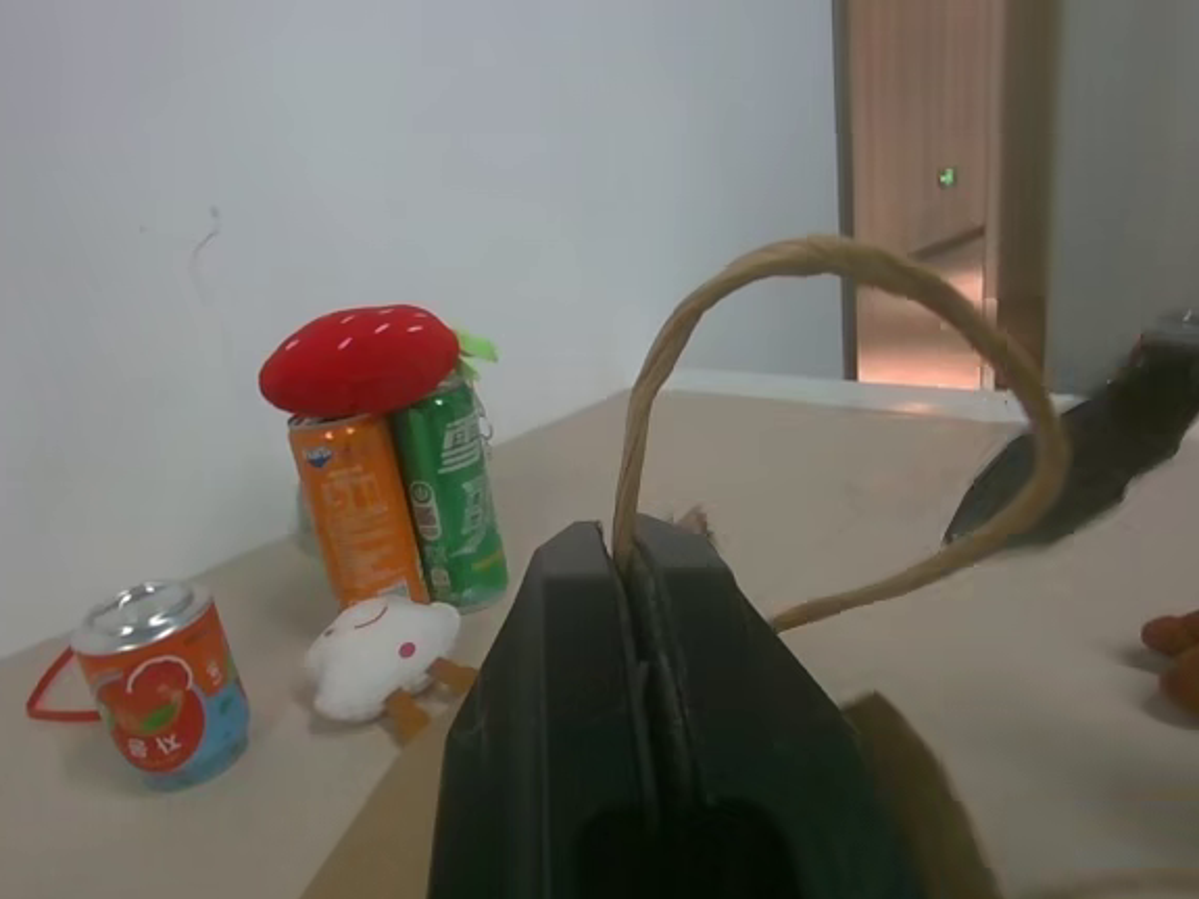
How far off is the smaller can located at (153, 651) from the small white plush toy located at (384, 647)? In centimetres, please. No need to be exact. Use a full sentence.
=> The small white plush toy located at (384, 647) and the smaller can located at (153, 651) sit about 11 centimetres from each other.
how wide the green can located at (441, 443) is? In centimetres, please. No need to be exact. Use a full sentence.
=> Width-wise, the green can located at (441, 443) comes in at 5 centimetres.
In the real world, how wide is the red plush cap? In centimetres, please. No need to be exact. Tell me briefly.
=> The red plush cap is approximately 6 centimetres in width.
What would the green can located at (441, 443) measure tip to tip? In centimetres, please. No need to be exact. Use a full sentence.
=> The span of the green can located at (441, 443) along its longest direction is 14 centimetres.
